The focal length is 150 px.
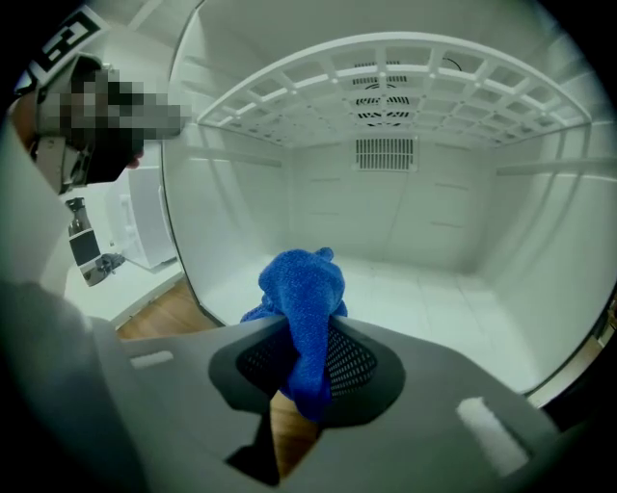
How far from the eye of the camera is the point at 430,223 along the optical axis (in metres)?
0.191

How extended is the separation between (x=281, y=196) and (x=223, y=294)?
19.4cm

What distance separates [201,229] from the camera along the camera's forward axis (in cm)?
14.7

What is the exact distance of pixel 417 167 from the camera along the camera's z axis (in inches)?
6.95

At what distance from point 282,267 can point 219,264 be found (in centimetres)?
12.9

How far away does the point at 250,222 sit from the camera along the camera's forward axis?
8.33 inches

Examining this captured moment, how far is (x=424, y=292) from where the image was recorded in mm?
154

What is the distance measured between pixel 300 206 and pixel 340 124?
162mm

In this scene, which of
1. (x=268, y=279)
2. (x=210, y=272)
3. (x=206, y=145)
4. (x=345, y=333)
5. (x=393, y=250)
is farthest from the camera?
(x=393, y=250)

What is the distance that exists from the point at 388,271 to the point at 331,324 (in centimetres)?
16.2

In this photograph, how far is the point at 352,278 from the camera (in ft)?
0.664

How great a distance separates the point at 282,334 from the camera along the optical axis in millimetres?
83

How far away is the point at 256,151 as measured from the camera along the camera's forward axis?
195 millimetres

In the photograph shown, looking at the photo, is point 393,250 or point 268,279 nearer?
point 268,279

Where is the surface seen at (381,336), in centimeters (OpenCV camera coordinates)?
(3.9, 5.0, 6.7)

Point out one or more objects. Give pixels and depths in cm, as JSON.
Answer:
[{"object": "blue cloth", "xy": [306, 289], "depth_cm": 9.3}]

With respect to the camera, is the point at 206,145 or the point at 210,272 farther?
the point at 210,272

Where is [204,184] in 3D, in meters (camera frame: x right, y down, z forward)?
(-0.120, -0.069, 0.139)
